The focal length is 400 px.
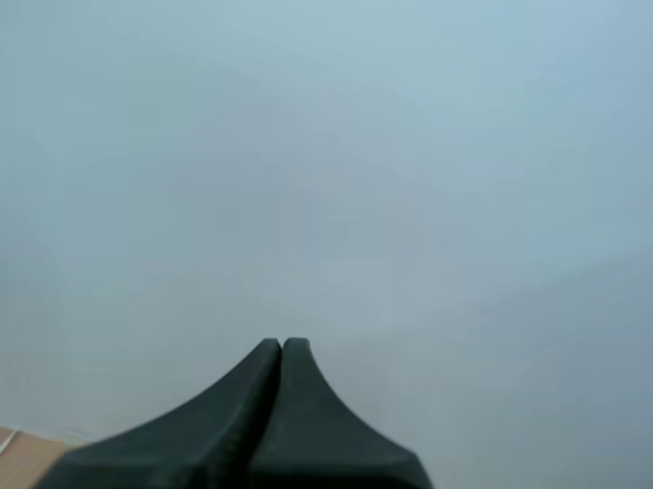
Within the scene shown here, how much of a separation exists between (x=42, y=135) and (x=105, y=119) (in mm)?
63

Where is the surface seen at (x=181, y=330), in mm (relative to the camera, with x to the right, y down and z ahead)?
(-145, 86, 396)

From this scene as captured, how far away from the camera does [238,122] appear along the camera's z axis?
28.0 cm

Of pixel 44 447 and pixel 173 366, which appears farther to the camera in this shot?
pixel 44 447

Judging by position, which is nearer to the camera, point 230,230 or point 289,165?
point 289,165

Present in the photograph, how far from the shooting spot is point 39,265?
393 mm

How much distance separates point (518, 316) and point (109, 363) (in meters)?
0.427

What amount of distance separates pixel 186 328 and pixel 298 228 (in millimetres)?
171

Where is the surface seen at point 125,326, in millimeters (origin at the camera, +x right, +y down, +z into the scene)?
(-207, 85, 410)

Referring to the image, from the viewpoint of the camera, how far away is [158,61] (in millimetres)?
269

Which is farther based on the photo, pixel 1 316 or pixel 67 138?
pixel 1 316

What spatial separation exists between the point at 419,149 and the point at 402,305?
13.1cm

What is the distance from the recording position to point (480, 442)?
1.283 ft

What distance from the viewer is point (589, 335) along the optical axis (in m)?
0.309

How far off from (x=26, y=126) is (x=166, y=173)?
0.391 feet

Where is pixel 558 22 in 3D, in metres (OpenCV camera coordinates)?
(0.128, -0.123, 0.217)

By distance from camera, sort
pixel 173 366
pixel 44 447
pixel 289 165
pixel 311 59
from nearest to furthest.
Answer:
1. pixel 311 59
2. pixel 289 165
3. pixel 173 366
4. pixel 44 447

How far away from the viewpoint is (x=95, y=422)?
1.706ft

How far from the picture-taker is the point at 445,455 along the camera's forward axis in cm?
41.1

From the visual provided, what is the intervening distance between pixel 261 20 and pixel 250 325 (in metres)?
0.253

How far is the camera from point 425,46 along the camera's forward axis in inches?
9.24

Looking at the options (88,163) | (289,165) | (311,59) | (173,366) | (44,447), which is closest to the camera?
(311,59)

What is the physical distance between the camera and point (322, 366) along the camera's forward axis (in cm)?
38.2
